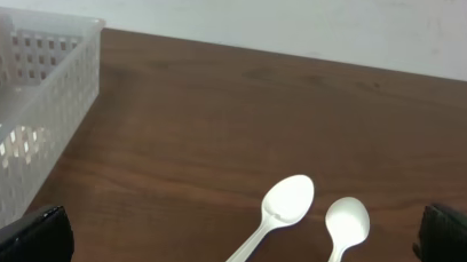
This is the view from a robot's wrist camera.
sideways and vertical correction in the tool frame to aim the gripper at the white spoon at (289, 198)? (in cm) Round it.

4 centimetres to the right; 14 centimetres down

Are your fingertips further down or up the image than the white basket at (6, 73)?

down

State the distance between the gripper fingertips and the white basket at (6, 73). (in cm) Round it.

~42 centimetres

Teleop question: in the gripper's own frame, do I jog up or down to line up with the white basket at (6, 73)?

down

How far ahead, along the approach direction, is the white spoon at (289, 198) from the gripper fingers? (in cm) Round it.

~19 centimetres

